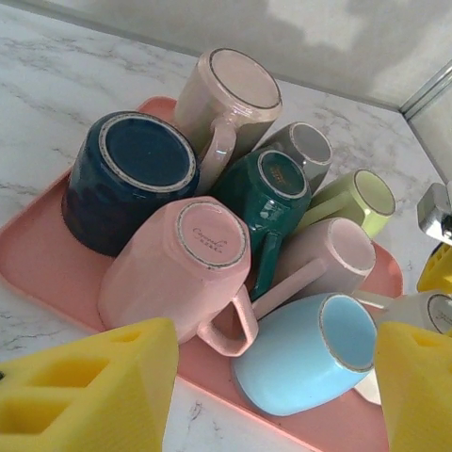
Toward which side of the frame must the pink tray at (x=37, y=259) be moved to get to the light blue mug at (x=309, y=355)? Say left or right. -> Right
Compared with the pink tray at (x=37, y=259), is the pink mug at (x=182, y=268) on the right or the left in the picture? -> Right
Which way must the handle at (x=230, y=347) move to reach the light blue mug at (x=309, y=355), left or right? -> Right
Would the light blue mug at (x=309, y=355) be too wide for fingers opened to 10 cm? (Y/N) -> N
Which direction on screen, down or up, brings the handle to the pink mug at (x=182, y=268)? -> Up
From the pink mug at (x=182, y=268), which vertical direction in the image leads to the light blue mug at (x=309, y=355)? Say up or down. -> Down
